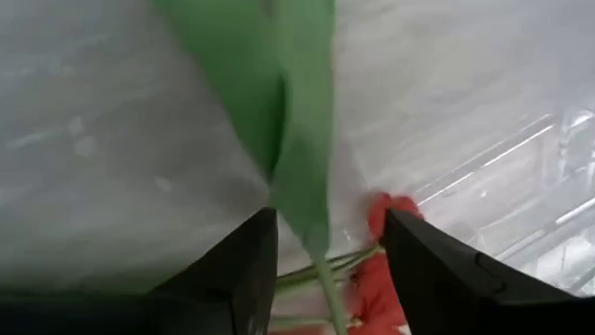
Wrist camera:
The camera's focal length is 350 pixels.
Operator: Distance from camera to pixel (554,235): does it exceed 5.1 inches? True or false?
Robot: True.
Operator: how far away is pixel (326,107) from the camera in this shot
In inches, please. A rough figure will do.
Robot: 4 inches.
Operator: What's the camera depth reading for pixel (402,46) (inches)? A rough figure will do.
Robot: 4 inches.
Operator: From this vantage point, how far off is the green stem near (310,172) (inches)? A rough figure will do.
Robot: 4 inches.
